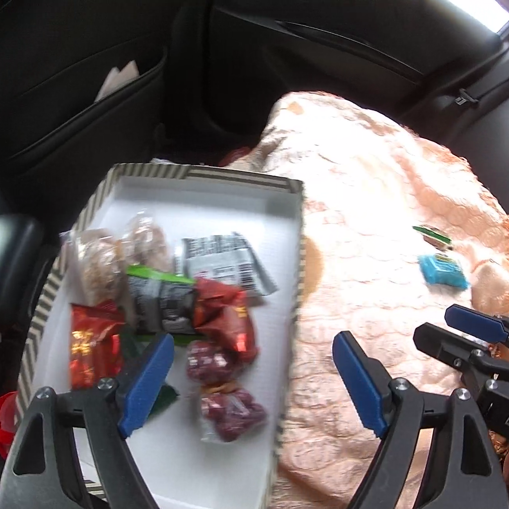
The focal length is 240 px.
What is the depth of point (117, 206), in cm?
24.9
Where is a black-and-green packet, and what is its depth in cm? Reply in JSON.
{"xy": [162, 302], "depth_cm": 16.6}
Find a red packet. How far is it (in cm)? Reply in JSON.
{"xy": [93, 345], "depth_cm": 13.2}
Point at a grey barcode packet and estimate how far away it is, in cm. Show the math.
Pixel: (224, 262)
Edge pixels: (183, 246), (265, 270)
Size in pixels = √((265 − 183)² + (270 − 246)²) = 85 px
True size ≈ 7.7 cm
Distance = focal length × true size ÷ size in pixels = 240 × 7.7 ÷ 85 = 21.7 cm
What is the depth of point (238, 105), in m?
0.577
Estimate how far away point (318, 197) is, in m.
0.260
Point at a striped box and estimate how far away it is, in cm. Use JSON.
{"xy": [201, 174], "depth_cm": 24.5}
